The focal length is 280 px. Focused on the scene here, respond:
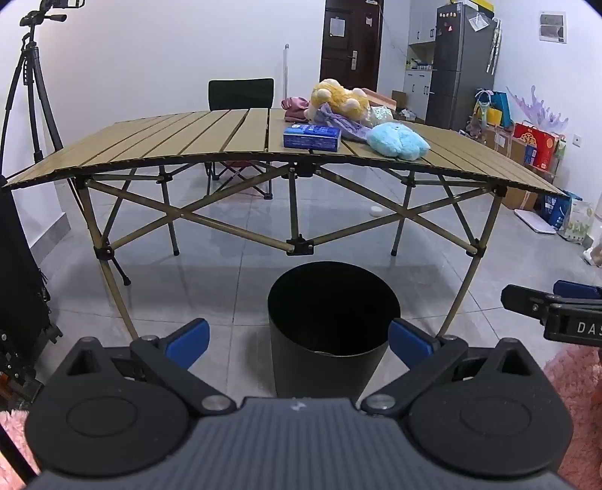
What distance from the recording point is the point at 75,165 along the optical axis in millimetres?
327

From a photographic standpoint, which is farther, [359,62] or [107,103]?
[359,62]

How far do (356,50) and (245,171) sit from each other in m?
3.267

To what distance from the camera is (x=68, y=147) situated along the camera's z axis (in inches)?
18.85

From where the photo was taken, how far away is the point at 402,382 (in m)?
0.068

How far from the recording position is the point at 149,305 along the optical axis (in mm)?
756

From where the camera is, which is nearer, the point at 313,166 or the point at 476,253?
the point at 313,166

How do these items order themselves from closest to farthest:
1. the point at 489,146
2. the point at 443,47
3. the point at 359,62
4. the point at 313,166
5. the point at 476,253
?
1. the point at 313,166
2. the point at 476,253
3. the point at 489,146
4. the point at 443,47
5. the point at 359,62

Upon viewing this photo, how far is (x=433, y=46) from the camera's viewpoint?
9.201 ft

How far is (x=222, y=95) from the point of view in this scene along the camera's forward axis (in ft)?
4.337

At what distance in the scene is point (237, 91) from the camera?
1325mm

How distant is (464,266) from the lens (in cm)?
101.2

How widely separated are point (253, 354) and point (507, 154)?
2145mm

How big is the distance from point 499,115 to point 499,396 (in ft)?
9.800

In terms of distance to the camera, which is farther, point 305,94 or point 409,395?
point 305,94

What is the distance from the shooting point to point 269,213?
1.267 metres

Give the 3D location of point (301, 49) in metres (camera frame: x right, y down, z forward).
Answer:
(0.010, -1.397, 1.584)

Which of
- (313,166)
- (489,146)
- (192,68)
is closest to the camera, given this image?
(313,166)

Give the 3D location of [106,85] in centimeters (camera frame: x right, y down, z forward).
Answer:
(-148.4, -127.8, 149.0)

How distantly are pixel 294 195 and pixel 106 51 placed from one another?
215.2 centimetres

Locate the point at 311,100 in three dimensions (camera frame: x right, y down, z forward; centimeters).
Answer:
(2.1, -26.5, 44.1)

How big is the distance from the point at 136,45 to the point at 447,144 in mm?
2144

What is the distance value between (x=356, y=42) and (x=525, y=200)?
337.0cm
